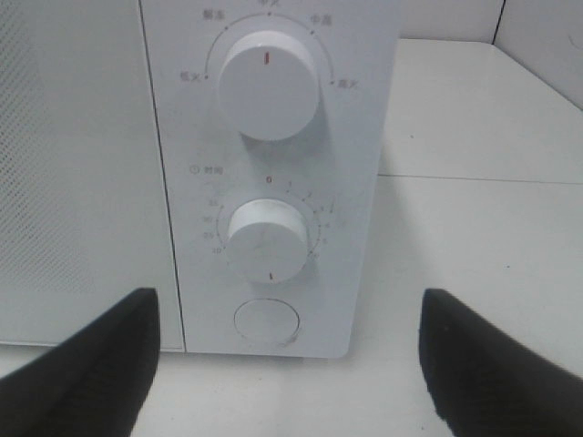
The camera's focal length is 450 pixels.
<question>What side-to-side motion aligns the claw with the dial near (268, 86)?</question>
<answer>From here, 0.7 cm to the left.</answer>
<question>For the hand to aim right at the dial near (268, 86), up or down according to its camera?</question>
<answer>Up in the wrist-cam view.</answer>
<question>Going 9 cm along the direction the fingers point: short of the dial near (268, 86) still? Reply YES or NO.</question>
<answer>NO.</answer>
